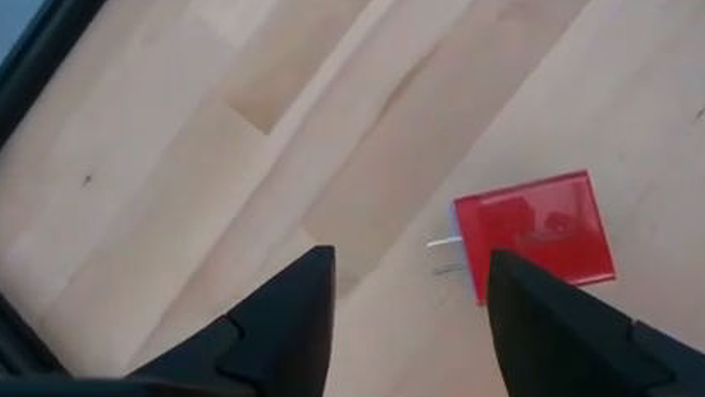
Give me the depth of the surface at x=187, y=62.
Roughly 33.1 cm.
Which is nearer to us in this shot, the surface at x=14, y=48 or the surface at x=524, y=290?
The surface at x=524, y=290.
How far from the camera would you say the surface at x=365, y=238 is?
Roughly 29.7 cm.
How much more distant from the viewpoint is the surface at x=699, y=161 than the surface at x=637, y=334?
Roughly 18.6 cm.
